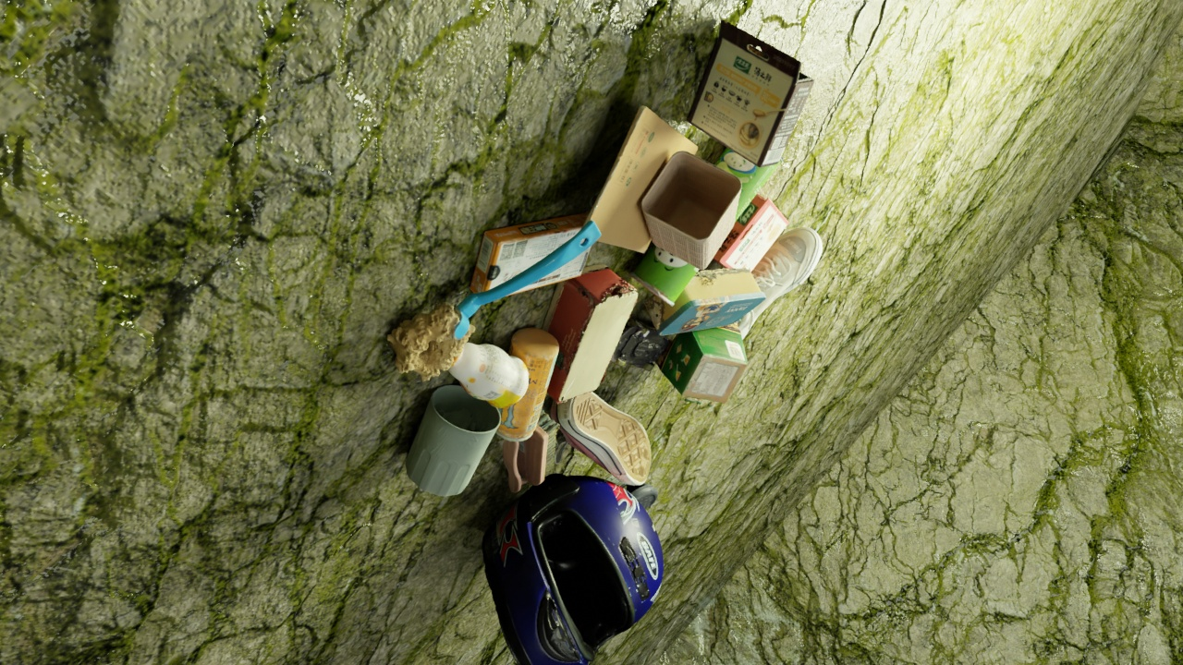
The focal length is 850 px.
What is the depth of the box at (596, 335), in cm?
106.0
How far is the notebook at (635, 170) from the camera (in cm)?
95.8
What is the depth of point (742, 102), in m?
0.919
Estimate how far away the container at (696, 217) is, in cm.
100.3
